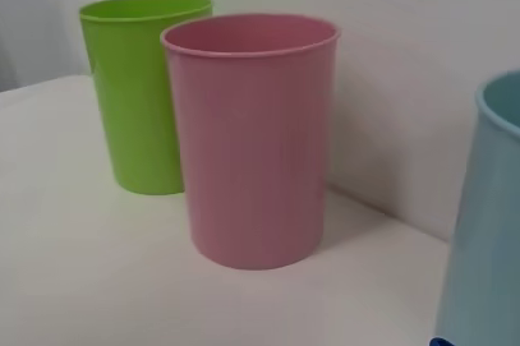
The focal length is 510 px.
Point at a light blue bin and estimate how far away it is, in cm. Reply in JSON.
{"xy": [504, 226], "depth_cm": 28.5}
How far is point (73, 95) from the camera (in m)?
1.019
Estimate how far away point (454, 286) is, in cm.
34.7
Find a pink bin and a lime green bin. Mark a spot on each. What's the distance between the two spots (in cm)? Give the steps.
Pink bin: at (254, 143), depth ≈ 44.0 cm
Lime green bin: at (141, 92), depth ≈ 58.3 cm
Offset across the image ≈ 15.0 cm
Depth offset = 58.3 - 44.0 = 14.3 cm
Total distance = √(offset across the image² + depth offset²) = √(15.0² + 14.3²) = 20.7 cm
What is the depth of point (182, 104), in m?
0.456
